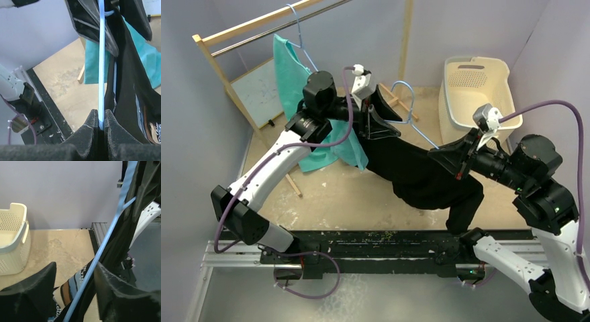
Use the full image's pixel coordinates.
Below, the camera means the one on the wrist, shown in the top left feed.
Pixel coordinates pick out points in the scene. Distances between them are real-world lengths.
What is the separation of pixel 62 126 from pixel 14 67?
1.356ft

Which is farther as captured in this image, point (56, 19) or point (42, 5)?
point (56, 19)

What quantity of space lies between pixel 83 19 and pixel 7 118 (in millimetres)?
631

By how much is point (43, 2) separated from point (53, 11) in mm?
58

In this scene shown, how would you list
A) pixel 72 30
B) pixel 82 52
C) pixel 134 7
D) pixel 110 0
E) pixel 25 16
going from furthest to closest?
pixel 72 30
pixel 82 52
pixel 25 16
pixel 110 0
pixel 134 7

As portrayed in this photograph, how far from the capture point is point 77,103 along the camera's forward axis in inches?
26.86

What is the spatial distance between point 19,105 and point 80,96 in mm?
220

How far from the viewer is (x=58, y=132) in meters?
0.631

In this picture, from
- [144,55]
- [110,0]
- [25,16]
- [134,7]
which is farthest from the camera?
[25,16]

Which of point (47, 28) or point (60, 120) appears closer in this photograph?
point (60, 120)

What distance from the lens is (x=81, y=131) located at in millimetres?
93

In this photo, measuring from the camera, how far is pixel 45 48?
0.908 metres

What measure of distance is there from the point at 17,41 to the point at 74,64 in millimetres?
263

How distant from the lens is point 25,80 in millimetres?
848

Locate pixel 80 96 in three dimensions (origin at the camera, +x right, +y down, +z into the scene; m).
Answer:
(0.000, 0.063, 0.696)

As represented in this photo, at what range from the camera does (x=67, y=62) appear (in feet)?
2.747

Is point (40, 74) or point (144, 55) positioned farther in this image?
point (40, 74)

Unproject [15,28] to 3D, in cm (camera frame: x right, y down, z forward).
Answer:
(-26.7, -21.2, 78.5)

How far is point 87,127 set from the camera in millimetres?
99

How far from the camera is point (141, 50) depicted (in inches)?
24.76

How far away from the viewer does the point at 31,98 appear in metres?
0.625

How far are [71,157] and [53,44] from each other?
914mm

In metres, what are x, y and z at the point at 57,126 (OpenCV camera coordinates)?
(-0.083, 0.168, 0.647)
